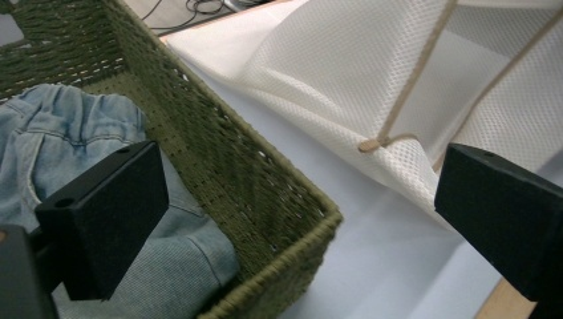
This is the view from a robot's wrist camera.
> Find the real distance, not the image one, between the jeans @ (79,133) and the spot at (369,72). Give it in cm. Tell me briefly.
About 23.4 cm.
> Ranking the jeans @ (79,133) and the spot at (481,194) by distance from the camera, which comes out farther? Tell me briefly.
the jeans @ (79,133)
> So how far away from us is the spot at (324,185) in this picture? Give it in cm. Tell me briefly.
About 29.2 cm.
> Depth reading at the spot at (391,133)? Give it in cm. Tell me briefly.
Depth: 23.0 cm.
